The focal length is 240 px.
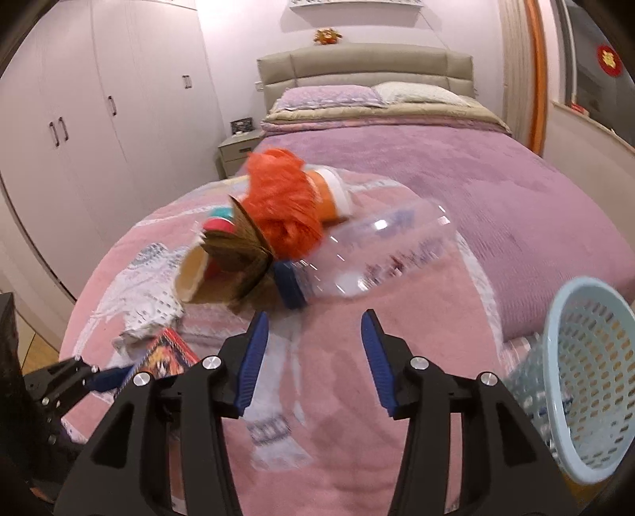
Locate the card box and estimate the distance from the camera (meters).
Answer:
[167,353], 0.146 meters

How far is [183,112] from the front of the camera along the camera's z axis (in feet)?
4.671

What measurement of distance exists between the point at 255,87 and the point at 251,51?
381 millimetres

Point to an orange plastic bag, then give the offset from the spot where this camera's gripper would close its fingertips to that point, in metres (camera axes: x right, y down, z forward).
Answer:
(283, 202), offset (-0.028, -0.082, 0.068)

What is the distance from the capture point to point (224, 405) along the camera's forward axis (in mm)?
63

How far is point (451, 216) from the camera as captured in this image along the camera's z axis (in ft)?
1.862

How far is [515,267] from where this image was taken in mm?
413

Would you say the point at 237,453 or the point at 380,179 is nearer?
the point at 237,453

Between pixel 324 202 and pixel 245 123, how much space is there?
2.278 m

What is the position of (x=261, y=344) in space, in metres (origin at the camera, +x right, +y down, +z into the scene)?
(-0.024, 0.038, 0.102)

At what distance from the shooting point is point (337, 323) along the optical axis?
0.191 metres

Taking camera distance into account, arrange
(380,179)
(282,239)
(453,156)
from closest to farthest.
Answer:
(282,239) → (380,179) → (453,156)

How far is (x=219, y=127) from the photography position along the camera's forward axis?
2015mm

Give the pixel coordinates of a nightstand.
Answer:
(234, 151)

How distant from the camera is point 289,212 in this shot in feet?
0.648

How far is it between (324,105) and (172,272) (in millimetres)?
1482

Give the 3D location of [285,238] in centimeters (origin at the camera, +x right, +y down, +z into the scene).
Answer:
(-2.6, -1.6, 20.3)

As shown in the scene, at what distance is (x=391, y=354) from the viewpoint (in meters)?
0.083

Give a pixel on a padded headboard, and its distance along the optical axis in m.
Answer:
(364,63), 1.499 m

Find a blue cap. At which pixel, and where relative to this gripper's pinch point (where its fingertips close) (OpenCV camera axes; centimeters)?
[289, 284], offset (-2.1, -1.6, 5.1)

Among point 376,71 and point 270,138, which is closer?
point 270,138

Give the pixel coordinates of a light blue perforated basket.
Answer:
[587, 376]

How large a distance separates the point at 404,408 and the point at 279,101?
6.025ft
